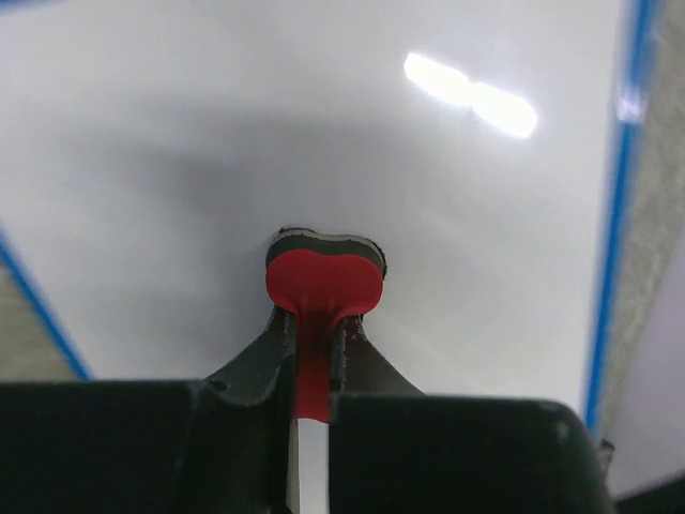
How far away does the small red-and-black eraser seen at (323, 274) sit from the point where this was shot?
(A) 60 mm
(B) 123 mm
(B)
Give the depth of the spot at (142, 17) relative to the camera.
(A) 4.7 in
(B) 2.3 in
(A)
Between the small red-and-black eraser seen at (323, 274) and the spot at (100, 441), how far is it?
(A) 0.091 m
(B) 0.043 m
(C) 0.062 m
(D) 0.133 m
(A)
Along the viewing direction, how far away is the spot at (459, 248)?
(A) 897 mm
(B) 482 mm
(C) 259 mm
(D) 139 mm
(D)
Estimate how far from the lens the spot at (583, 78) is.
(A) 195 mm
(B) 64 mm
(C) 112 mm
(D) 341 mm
(C)
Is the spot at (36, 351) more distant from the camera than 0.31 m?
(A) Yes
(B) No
(B)
